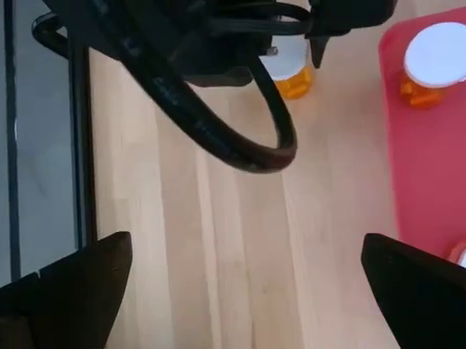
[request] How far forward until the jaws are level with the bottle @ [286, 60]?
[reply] 20.9 centimeters.
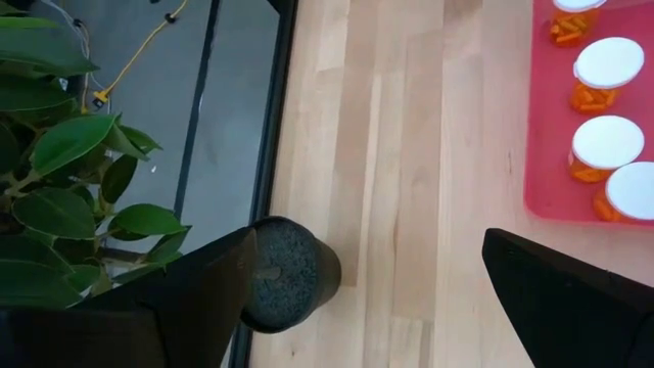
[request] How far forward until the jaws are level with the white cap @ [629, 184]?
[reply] 14.4 centimeters.
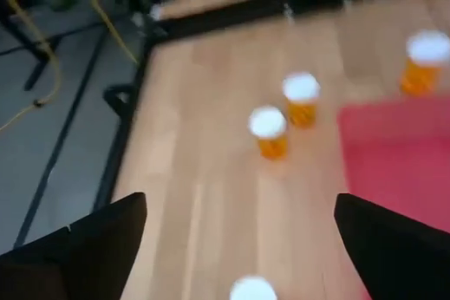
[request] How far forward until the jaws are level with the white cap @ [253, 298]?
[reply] 10.7 centimeters.
